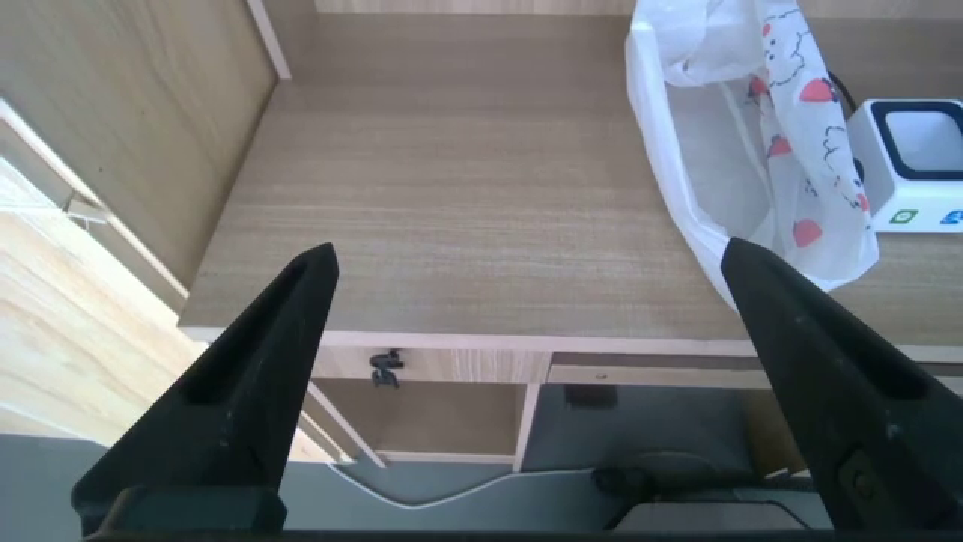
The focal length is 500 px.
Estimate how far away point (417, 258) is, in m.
0.46
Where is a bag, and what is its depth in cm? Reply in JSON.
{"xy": [754, 152], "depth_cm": 52.9}
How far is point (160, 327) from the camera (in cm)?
49.1
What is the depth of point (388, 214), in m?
0.48
